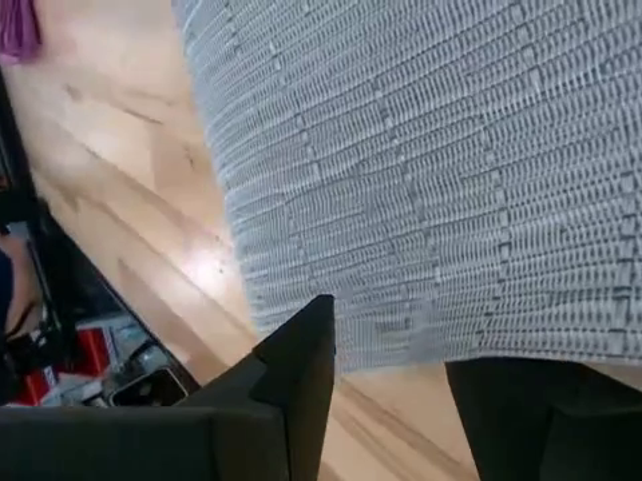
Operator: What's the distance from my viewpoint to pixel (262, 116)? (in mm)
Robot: 149 millimeters.
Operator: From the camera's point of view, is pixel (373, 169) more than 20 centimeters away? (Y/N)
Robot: N.
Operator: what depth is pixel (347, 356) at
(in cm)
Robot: 14.5 centimeters.
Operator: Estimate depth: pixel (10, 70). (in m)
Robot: 0.498 meters.
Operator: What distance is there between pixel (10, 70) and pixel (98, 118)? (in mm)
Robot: 278 millimeters.
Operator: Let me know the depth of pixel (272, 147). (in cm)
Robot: 14.8 centimeters.
